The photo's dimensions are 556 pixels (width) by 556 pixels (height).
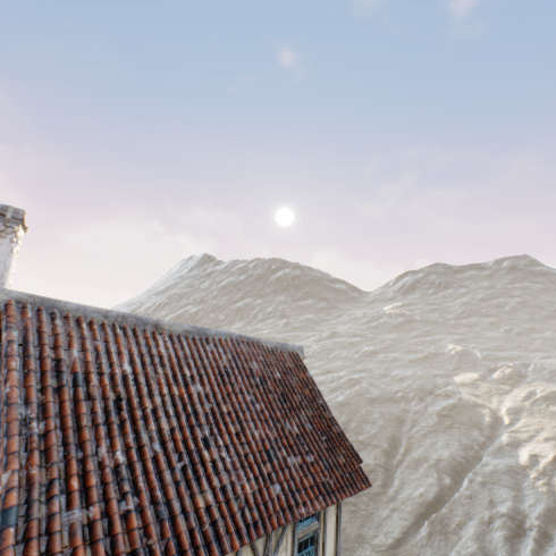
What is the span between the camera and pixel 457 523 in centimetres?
2491

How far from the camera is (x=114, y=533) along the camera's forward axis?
4.10 meters

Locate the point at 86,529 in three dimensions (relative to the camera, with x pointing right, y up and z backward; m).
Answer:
(-2.05, -2.68, -3.98)

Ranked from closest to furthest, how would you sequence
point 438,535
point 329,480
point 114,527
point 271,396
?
1. point 114,527
2. point 329,480
3. point 271,396
4. point 438,535

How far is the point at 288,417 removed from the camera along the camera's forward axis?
826cm

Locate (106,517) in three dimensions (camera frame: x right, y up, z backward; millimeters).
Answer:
(-1939, -2702, -4190)

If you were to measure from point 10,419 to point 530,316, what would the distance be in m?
90.6

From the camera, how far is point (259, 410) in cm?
771

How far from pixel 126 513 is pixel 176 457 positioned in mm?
1128

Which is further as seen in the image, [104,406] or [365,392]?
[365,392]

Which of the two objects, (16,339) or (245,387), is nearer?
(16,339)

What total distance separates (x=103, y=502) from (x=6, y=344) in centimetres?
234

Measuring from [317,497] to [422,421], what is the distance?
36.3 metres

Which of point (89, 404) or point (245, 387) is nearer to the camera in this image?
point (89, 404)

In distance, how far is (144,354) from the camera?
20.8 ft

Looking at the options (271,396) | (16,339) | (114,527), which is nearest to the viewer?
(114,527)

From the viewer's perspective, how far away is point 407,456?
33182 mm

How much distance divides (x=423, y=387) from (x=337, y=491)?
4361cm

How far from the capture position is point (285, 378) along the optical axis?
9.33m

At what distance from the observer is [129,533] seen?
4226 millimetres

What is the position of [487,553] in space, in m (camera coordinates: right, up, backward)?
(12.58, -16.54, -22.84)

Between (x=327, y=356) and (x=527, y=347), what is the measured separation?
107 feet

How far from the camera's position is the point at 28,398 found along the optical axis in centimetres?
449
